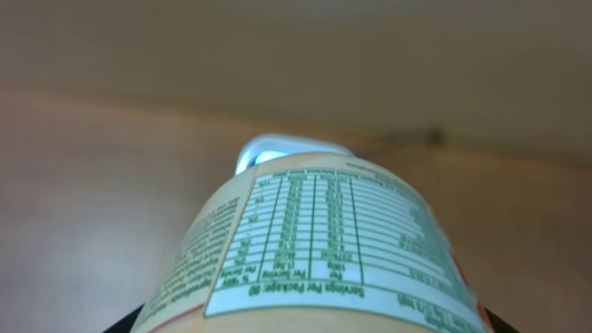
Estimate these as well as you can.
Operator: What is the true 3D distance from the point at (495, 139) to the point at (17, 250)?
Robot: It's about 18 inches.
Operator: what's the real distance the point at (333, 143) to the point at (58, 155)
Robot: They're about 11 inches apart.
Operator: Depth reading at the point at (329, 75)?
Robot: 12 inches from the camera.
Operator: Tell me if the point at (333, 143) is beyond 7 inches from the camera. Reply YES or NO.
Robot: YES
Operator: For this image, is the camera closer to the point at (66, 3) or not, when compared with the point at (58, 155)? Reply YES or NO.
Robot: YES
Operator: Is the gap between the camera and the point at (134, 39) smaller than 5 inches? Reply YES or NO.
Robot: NO
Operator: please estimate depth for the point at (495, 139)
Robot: About 13 inches.
